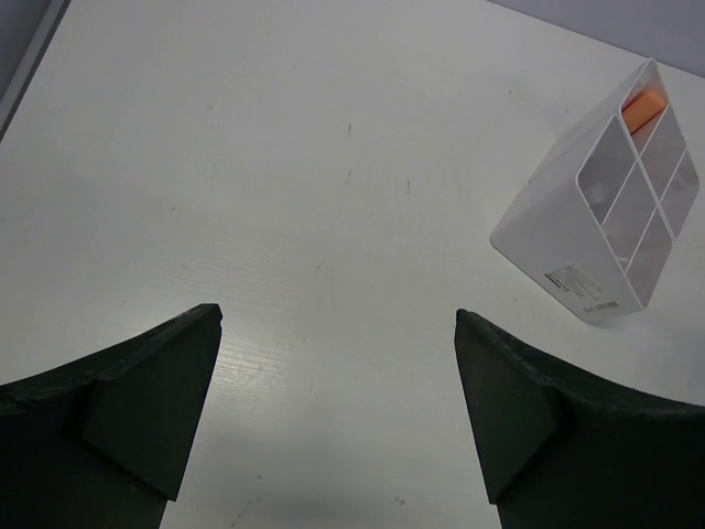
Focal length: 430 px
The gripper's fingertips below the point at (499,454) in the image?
no
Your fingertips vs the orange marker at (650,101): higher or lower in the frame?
lower
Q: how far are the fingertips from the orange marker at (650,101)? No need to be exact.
~44 cm
